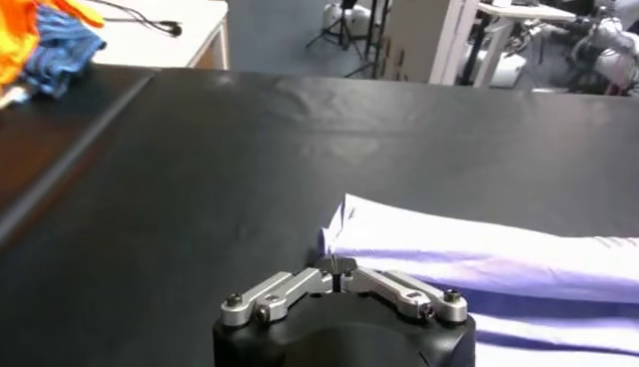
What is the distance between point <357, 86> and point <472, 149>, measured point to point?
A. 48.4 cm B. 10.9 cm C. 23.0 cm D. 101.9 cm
C.
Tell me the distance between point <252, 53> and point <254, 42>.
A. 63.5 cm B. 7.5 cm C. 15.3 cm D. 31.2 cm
D.
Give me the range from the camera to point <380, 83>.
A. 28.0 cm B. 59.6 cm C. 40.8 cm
B.
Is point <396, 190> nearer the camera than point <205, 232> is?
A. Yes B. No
B.
